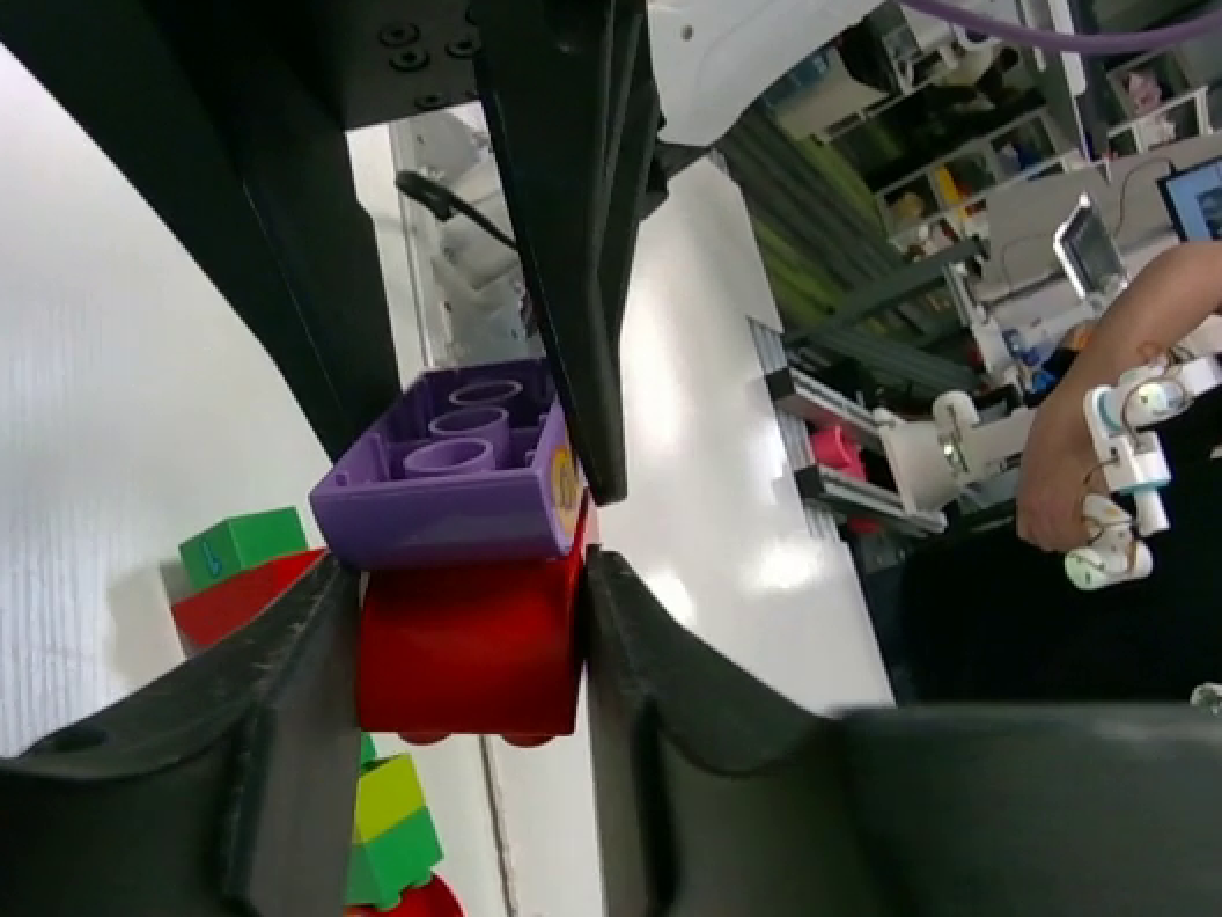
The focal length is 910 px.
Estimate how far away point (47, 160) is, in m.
0.358
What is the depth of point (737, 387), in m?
0.861
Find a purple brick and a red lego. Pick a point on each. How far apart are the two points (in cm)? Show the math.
Purple brick: pixel (466, 475), depth ≈ 11.9 cm
Red lego: pixel (466, 644), depth ≈ 12.7 cm
Difference in the image plane ≈ 2.4 cm
Depth difference = 12.7 - 11.9 = 0.8 cm
Distance = sqrt(difference in the image plane^2 + depth difference^2) = sqrt(2.4^2 + 0.8^2) = 2.5 cm
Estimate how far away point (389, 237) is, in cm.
52.2
